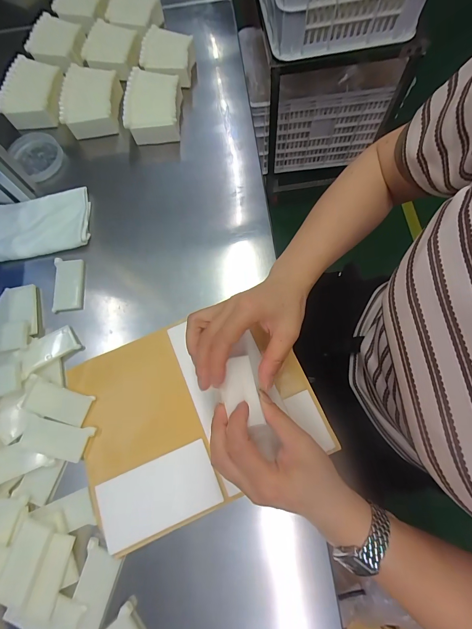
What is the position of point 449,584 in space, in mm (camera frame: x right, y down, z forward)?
(178, 226, 255)

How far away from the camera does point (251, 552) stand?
1.059 feet

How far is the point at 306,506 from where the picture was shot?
0.881 feet

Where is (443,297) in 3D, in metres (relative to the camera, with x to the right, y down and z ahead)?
(0.153, -0.012, 0.225)

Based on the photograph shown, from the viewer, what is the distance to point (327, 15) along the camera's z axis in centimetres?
66.2

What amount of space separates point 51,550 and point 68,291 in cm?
29.9

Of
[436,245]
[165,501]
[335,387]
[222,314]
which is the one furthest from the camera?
[335,387]

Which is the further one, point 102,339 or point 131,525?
point 102,339

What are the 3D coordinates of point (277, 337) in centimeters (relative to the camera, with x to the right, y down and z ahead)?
(4.1, 2.3, 30.4)

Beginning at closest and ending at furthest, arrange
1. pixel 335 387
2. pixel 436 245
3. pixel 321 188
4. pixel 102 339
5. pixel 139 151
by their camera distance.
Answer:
1. pixel 436 245
2. pixel 102 339
3. pixel 139 151
4. pixel 335 387
5. pixel 321 188

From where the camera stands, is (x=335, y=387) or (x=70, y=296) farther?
(x=335, y=387)

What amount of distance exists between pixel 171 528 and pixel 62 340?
0.26 m

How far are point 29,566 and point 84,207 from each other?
0.44 meters

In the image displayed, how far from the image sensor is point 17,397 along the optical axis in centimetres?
37.4

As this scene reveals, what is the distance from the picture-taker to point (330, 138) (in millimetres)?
1051

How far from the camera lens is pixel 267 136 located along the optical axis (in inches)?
40.85

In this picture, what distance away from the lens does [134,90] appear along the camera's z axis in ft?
1.59

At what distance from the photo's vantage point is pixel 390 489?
1.665 feet

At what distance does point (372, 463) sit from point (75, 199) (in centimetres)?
65.0

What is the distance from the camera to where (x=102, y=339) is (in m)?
0.40

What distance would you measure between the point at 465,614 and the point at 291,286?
12.23 inches

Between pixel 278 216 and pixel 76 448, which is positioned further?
pixel 278 216

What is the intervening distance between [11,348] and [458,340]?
47.6cm
